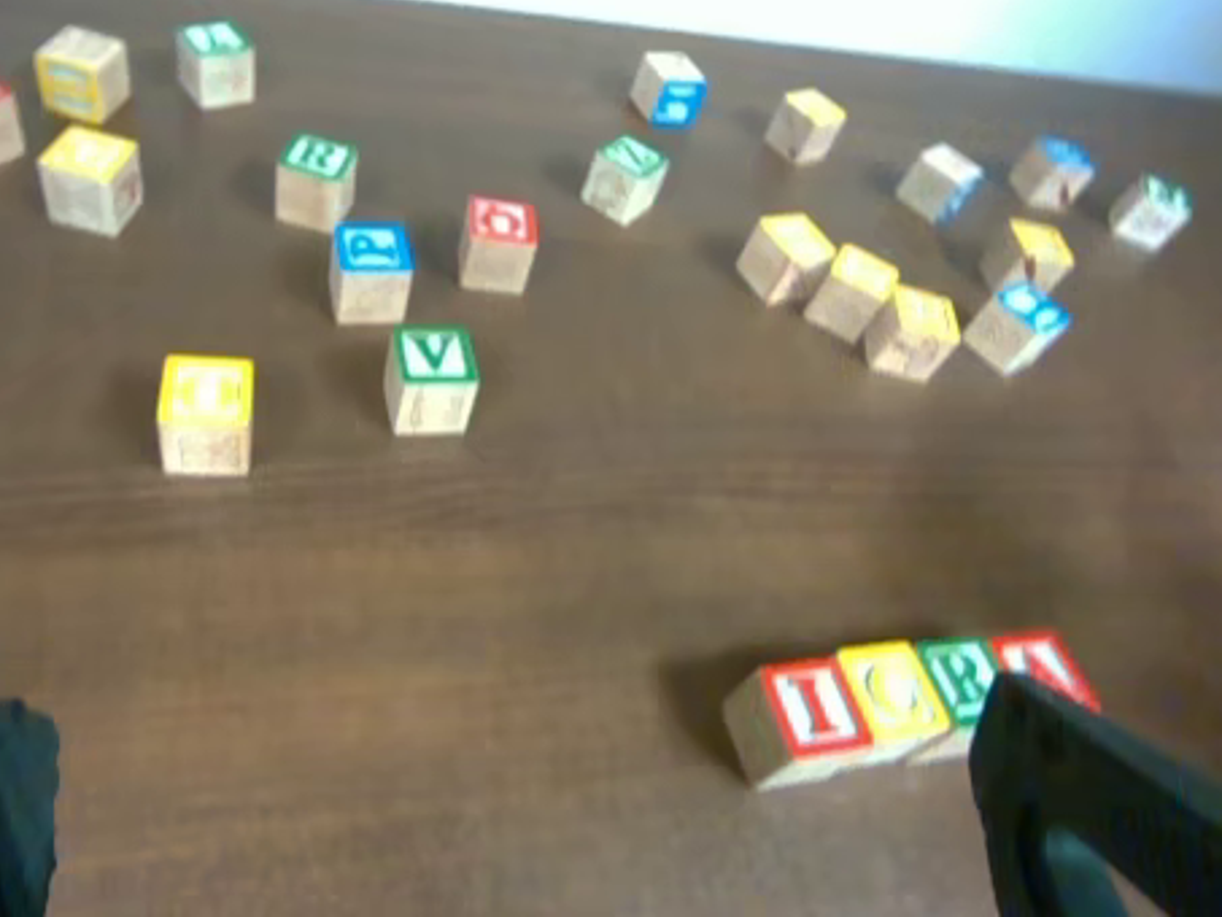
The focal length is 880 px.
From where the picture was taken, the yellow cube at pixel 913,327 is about 0.417 m away.
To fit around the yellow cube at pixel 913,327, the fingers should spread 0.041 m.
